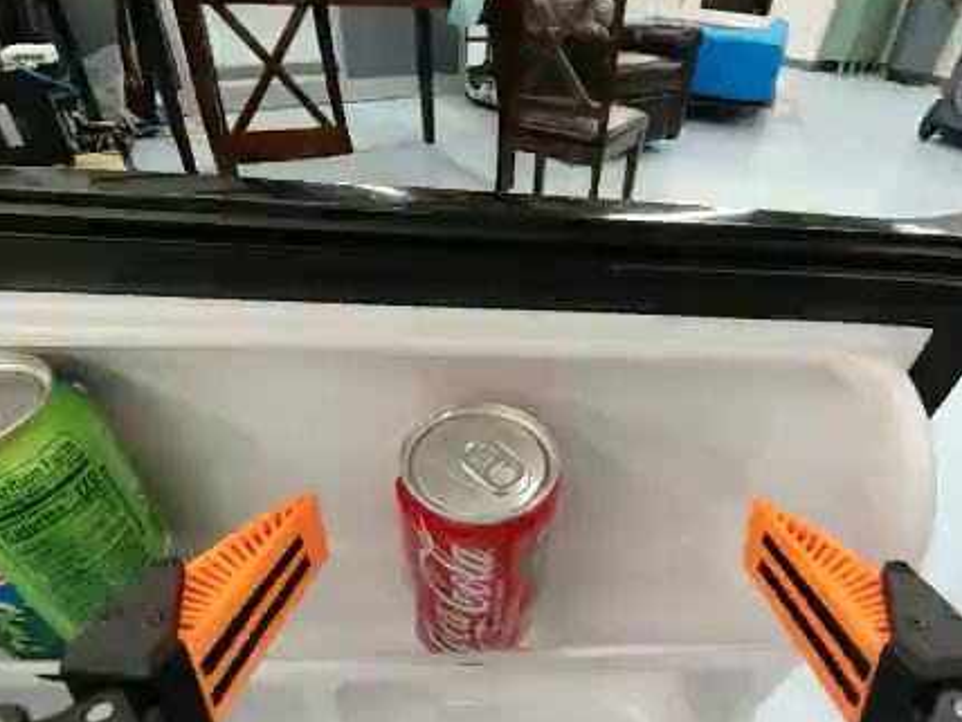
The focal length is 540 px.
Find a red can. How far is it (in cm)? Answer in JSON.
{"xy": [477, 534], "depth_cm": 16.7}
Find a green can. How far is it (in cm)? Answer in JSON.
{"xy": [14, 507], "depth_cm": 15.3}
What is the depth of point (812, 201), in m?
2.554
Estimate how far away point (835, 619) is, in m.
0.101
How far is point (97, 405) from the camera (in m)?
0.185
